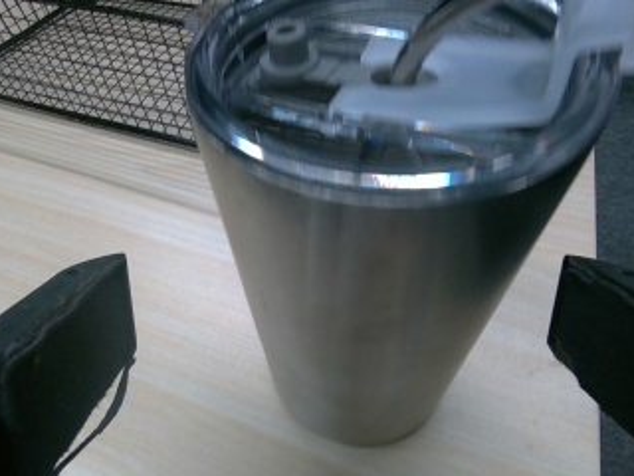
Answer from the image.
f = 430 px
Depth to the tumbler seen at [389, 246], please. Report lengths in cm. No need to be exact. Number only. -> 9
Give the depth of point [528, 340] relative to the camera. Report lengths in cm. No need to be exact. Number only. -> 22
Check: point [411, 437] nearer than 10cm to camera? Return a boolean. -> false
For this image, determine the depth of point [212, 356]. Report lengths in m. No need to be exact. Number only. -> 0.22
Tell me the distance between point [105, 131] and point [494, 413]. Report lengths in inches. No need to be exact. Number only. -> 13
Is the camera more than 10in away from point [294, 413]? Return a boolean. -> false
